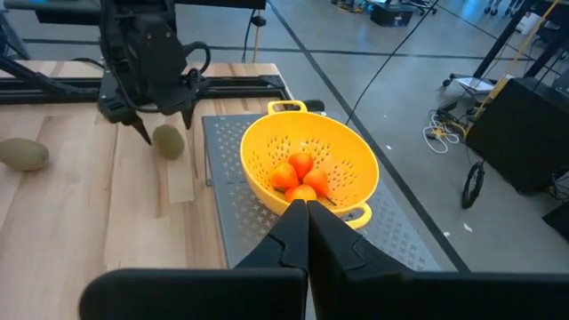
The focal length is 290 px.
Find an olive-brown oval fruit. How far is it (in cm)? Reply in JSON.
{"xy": [24, 155], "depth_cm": 47.2}
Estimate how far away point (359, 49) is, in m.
3.38
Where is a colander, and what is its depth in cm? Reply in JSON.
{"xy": [289, 132], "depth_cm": 37.5}
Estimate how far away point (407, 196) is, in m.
1.81
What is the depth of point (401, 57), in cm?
338.5
